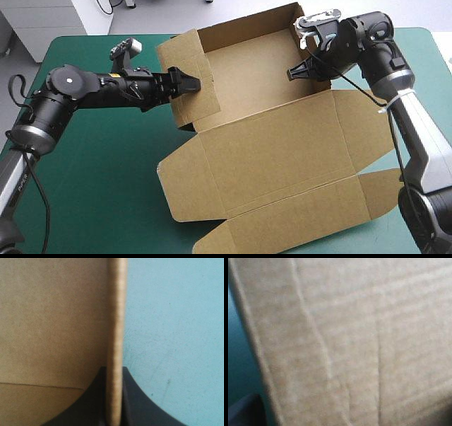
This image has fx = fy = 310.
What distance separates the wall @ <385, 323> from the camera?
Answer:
The camera is 9.6 cm from the wall @ <385, 323>.
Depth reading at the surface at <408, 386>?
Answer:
Its depth is about 10.6 cm.
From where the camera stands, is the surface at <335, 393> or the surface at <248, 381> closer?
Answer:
It's the surface at <335, 393>.
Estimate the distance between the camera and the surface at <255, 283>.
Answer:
That's 7.7 cm.
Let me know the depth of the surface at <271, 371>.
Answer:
Estimated at 8.6 cm.
